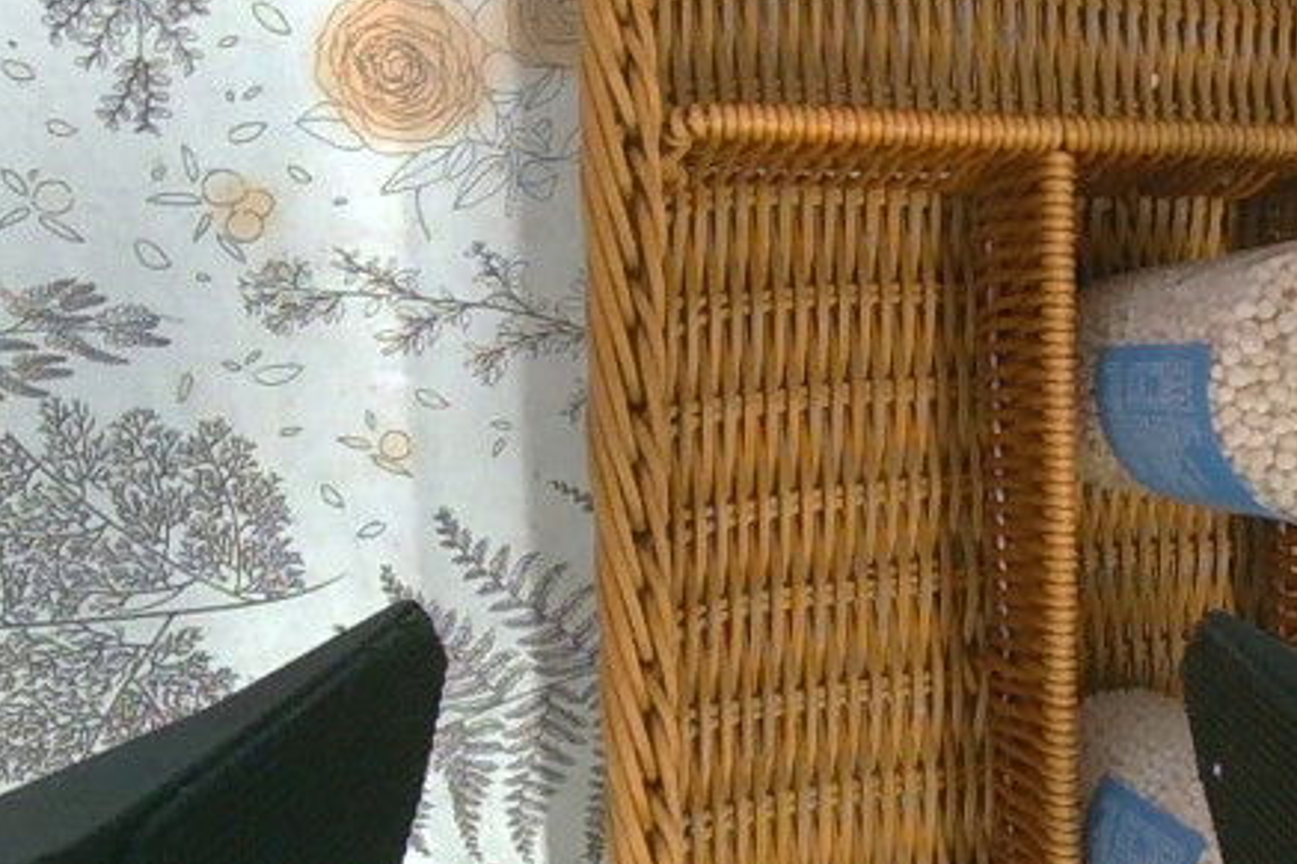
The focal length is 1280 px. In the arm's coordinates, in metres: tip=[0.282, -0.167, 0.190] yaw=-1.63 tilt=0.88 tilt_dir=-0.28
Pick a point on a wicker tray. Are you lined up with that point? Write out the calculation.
Wicker tray: at (903, 146)
Spot straight below the gripper: (667, 545)
Gap right in the picture: about 0.052 m
Gap up in the picture: about 0.088 m
Picture right, in the arm's axes = (cos(yaw), sin(yaw)) = (cos(-1.63), sin(-1.63)) = (-0.059, -0.998)
Picture up, in the arm's axes = (-sin(yaw), cos(yaw)) = (0.998, -0.059)
Move = gap right * picture right + gap up * picture up = 0.052 * (-0.059, -0.998) + 0.088 * (0.998, -0.059) = (0.085, -0.057) m
Goal = tip + move = (0.282, -0.167) + (0.085, -0.057) = (0.367, -0.224) m
Distance to move = sqrt(0.085^2 + (-0.057)^2) = 0.102 m
Lined up (within 0.02 m)? 0.102 >= 0.02, so no
